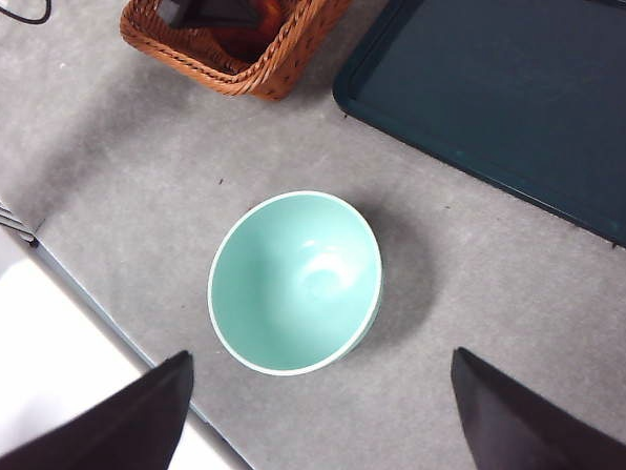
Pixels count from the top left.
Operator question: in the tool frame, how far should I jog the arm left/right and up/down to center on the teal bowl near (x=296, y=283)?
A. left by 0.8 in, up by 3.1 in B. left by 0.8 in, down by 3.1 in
B.
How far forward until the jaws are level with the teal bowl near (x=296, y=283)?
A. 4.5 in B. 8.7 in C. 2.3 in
B.
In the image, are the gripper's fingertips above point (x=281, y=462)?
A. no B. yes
B.
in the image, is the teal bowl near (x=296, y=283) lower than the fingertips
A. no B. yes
A.
